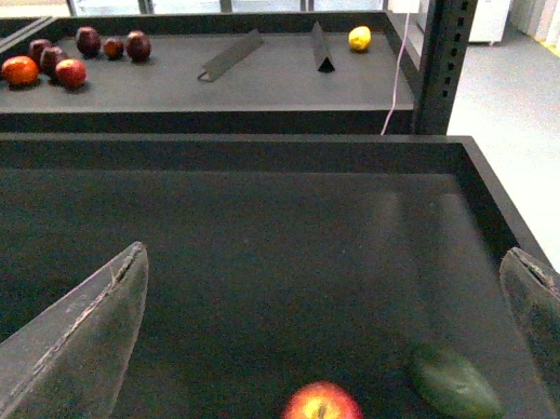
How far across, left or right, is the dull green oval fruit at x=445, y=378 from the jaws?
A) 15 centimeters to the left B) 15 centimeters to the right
B) 15 centimeters to the right
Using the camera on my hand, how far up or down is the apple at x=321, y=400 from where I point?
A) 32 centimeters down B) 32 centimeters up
A) 32 centimeters down
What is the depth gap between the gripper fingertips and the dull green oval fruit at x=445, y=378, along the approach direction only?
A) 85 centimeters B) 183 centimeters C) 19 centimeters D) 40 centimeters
C) 19 centimeters
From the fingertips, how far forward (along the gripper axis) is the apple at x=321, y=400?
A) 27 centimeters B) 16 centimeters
B) 16 centimeters
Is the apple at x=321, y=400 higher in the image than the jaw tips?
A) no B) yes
A) no
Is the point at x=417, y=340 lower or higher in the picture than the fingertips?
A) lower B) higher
A) lower
